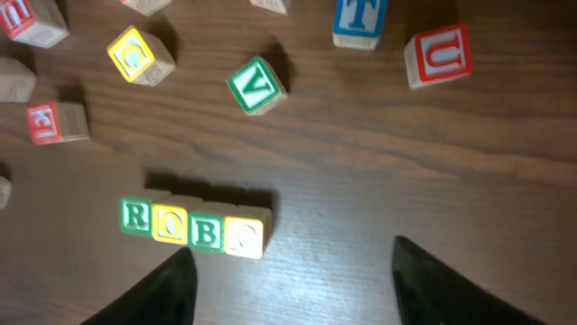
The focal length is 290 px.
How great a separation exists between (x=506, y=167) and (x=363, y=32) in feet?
0.459

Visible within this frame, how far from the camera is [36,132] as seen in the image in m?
0.243

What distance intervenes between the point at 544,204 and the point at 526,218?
0.050ft

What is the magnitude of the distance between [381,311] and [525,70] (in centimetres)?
20.7

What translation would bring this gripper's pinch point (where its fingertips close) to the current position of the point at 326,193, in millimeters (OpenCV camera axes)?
(33, -9, 139)

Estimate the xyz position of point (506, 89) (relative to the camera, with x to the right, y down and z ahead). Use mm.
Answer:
(153, -49, 200)

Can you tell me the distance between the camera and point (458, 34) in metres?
0.175

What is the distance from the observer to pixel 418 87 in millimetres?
211

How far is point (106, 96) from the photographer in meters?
0.259

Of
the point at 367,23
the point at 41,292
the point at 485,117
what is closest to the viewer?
the point at 367,23

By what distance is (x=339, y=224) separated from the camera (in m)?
0.235

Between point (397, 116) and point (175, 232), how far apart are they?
192 mm

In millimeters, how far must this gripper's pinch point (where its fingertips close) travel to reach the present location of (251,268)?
174

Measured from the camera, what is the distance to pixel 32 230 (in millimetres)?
296

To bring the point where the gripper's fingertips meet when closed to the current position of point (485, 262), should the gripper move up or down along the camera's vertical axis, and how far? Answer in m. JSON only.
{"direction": "down", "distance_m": 0.041}

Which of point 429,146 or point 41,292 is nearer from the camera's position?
point 429,146

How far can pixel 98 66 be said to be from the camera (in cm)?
25.7

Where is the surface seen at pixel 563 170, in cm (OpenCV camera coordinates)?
(19.2, 0.6, 20.0)

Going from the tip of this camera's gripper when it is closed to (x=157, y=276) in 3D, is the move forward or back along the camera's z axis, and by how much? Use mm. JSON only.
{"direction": "back", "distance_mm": 20}

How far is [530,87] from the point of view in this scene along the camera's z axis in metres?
0.197

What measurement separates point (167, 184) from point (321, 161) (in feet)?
0.453

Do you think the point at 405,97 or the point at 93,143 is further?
the point at 93,143

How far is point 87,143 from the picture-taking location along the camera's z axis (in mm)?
270

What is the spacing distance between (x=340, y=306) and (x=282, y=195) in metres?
0.106

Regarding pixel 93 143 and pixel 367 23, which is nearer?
pixel 367 23

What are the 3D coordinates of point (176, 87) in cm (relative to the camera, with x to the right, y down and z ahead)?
(-9.2, -6.2, 24.6)

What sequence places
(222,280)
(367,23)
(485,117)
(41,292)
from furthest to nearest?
(41,292)
(222,280)
(485,117)
(367,23)
